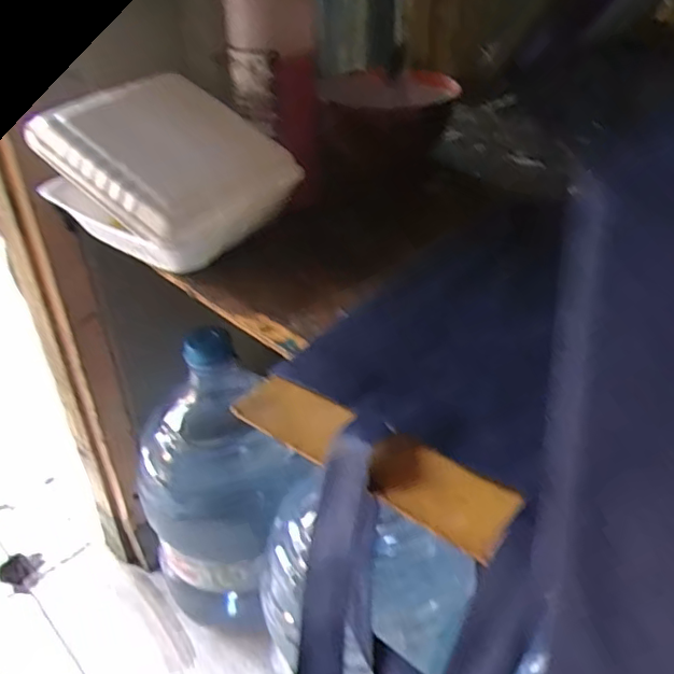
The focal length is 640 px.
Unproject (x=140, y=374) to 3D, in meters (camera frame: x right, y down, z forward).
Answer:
(-0.262, 0.050, 0.850)

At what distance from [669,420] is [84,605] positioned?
3.528 ft

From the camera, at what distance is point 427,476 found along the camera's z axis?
1.147ft

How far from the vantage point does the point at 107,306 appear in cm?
78.7

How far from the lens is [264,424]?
401 millimetres

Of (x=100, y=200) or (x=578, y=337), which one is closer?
(x=578, y=337)

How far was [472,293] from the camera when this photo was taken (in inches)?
21.20

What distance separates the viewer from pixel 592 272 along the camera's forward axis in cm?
21.5

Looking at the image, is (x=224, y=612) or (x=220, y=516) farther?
(x=224, y=612)

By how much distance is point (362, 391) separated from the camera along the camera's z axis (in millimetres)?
412

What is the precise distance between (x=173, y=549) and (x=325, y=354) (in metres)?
0.529

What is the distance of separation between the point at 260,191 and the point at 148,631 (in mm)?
746

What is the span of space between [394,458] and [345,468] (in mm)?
29

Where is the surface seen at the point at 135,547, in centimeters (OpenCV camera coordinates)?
(-33.4, 34.9, 105.6)

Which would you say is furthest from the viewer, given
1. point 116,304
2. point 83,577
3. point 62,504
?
point 62,504

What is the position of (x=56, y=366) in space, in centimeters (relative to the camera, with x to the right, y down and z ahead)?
(-37.9, 4.0, 86.2)

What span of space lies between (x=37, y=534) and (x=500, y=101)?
108.8cm

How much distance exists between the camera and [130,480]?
37.29 inches

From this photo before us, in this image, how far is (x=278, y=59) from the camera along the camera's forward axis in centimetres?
62.8

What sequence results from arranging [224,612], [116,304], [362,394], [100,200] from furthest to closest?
1. [224,612]
2. [116,304]
3. [100,200]
4. [362,394]

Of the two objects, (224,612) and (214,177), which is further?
(224,612)

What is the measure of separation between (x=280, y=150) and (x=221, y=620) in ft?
2.330

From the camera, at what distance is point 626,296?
209mm
